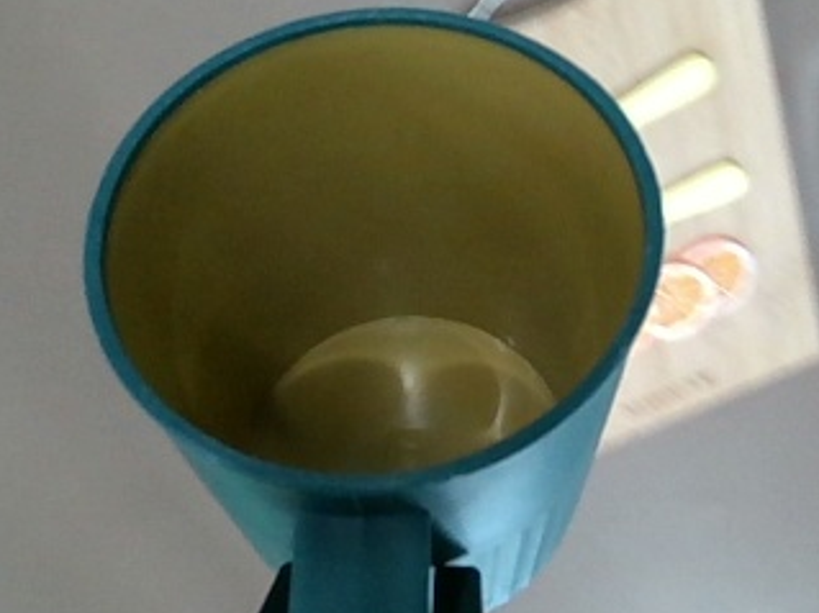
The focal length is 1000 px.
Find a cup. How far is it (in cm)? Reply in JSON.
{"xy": [378, 429], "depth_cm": 20.2}
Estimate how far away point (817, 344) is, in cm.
72.9
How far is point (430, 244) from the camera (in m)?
0.186
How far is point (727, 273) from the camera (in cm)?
67.2
